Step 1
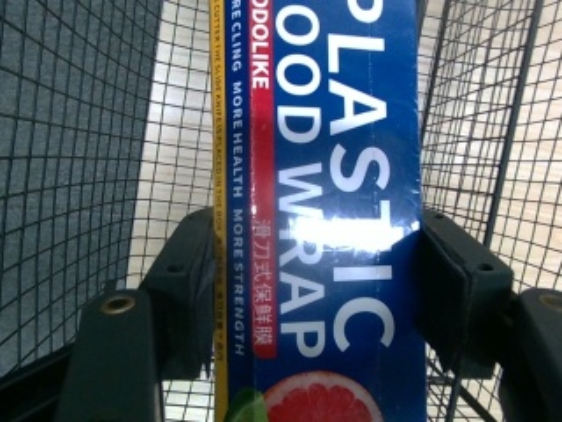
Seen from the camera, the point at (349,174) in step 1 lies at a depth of 9 cm.
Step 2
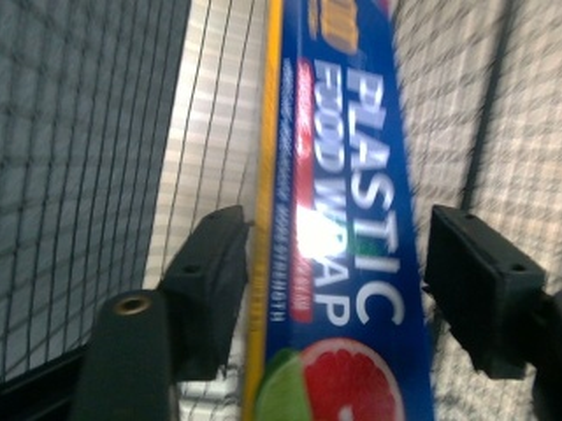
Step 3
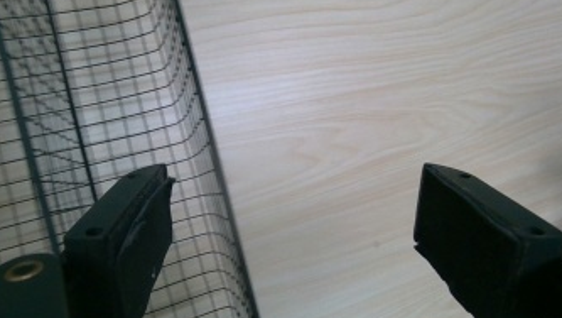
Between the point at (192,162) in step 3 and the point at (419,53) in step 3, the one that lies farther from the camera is the point at (419,53) in step 3.
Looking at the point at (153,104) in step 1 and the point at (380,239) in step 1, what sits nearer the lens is the point at (380,239) in step 1.
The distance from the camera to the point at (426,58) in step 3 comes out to 38 cm.
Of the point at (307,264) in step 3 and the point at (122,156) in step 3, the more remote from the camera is the point at (307,264) in step 3.
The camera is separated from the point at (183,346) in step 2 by 7 cm.
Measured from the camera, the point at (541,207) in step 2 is 29 cm away.
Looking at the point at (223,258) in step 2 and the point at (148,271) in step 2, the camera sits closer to the point at (223,258) in step 2.
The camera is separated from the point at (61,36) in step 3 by 26 cm.
